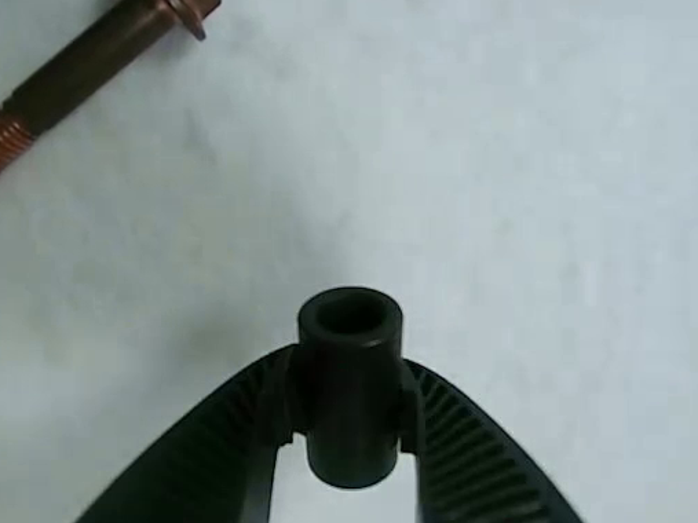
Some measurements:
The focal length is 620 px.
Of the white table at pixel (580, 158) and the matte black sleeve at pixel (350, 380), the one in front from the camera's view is the matte black sleeve.
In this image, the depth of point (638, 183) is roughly 163mm.
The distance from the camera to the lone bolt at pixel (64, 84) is 130mm.
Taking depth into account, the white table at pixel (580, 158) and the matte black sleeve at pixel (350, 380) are 89mm apart.
